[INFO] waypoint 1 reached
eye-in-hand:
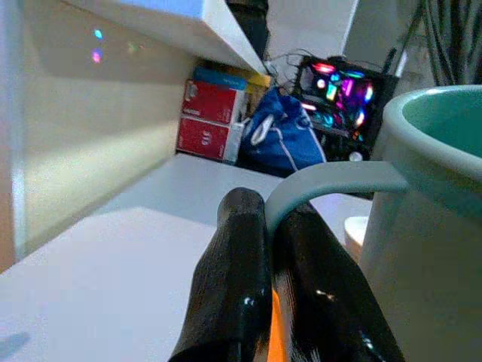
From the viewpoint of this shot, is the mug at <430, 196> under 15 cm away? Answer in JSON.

{"result": true}

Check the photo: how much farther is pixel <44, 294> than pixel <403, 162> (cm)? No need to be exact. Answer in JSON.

{"result_cm": 22}

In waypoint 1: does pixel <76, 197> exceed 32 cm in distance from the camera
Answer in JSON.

{"result": true}

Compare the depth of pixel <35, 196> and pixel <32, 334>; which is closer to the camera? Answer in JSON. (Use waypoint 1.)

{"result": "pixel <32, 334>"}

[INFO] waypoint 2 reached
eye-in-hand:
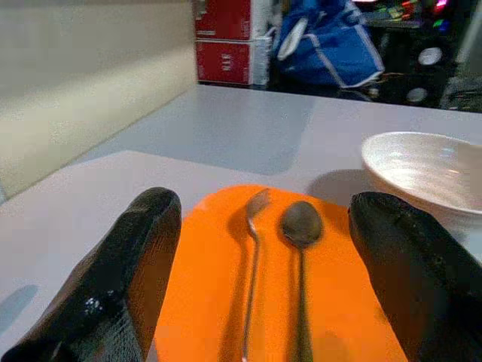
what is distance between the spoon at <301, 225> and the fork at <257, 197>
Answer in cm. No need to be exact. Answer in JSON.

{"result_cm": 5}

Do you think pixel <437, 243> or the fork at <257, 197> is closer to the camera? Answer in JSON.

{"result": "pixel <437, 243>"}

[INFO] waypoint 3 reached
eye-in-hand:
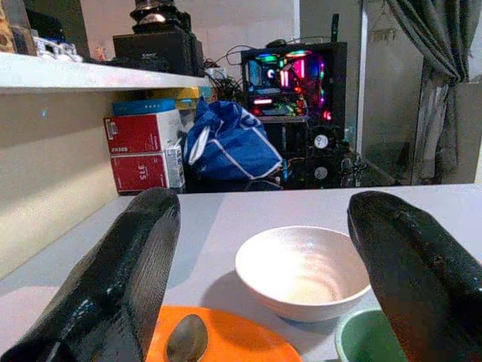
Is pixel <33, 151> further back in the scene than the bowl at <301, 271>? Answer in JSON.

{"result": true}

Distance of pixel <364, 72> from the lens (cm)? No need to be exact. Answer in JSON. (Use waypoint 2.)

{"result_cm": 76}

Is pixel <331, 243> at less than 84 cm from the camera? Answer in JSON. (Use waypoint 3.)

{"result": true}

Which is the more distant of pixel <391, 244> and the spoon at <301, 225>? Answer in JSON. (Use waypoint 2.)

{"result": "spoon at <301, 225>"}

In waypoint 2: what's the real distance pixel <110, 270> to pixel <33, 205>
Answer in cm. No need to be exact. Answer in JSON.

{"result_cm": 35}

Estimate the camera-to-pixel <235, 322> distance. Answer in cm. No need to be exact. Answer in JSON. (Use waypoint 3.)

{"result_cm": 33}

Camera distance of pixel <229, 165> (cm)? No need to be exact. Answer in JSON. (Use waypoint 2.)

{"result_cm": 43}

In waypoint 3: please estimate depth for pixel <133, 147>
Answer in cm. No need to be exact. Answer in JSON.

{"result_cm": 82}

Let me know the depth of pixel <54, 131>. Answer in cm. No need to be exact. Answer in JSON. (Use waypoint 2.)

{"result_cm": 44}

